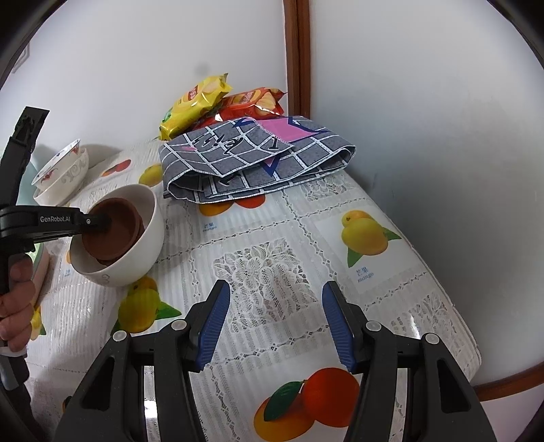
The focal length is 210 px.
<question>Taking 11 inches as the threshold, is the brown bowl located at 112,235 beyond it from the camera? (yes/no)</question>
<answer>No</answer>
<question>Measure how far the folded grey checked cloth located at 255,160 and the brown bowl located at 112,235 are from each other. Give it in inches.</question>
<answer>~7.5 inches</answer>
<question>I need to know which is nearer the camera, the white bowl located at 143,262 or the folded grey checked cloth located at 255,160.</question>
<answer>The white bowl</answer>
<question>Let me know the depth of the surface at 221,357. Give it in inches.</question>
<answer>~5.6 inches</answer>
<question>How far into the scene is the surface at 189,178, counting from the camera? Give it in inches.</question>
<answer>~9.3 inches</answer>
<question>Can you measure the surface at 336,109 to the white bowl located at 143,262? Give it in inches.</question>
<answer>~19.2 inches</answer>
